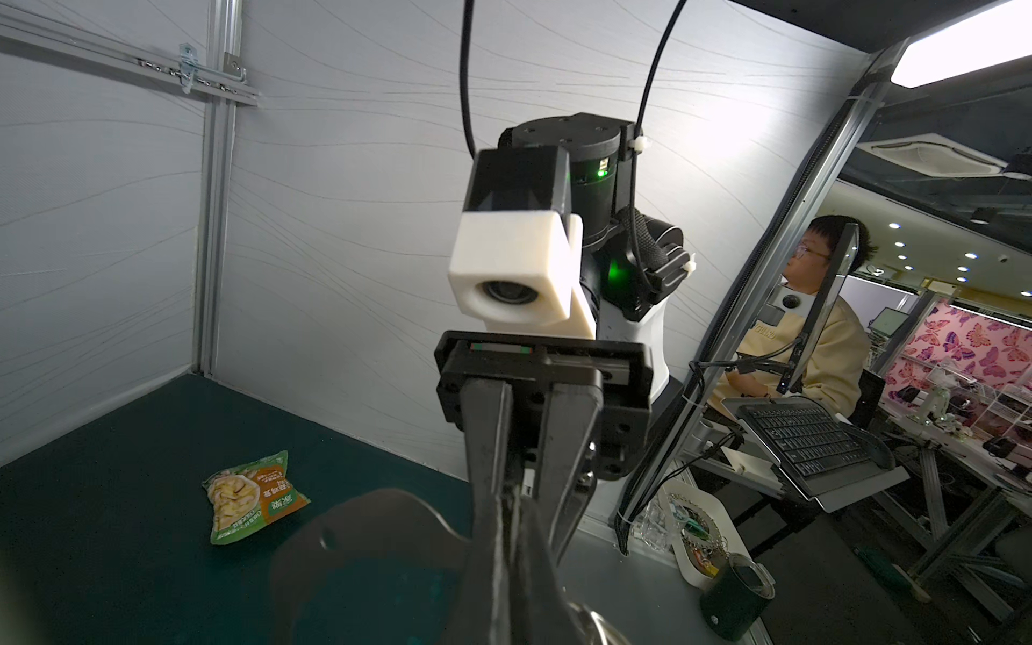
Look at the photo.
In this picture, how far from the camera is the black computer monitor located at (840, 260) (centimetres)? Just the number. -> 46.7
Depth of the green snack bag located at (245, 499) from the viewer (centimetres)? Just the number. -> 57.9
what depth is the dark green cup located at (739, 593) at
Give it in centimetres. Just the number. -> 64.4
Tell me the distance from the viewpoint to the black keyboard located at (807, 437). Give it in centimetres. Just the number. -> 63.3
